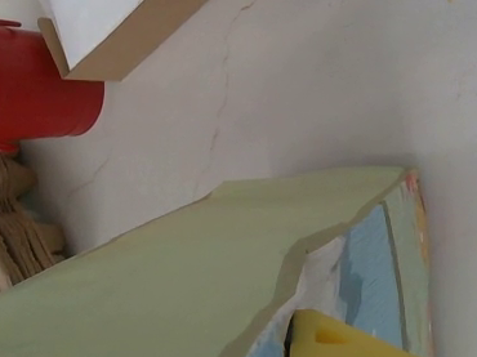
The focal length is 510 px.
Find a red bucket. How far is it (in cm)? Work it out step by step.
Pixel: (22, 102)
Endpoints: (5, 21), (5, 150)
Apparent size = 150 - 21 = 129 px
Real size ≈ 10.3 cm
Distance from the camera = focal length * real size / apparent size = 510 * 10.3 / 129 = 40.7 cm
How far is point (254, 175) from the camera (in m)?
0.374
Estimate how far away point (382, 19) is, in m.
0.317
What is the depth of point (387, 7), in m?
0.315
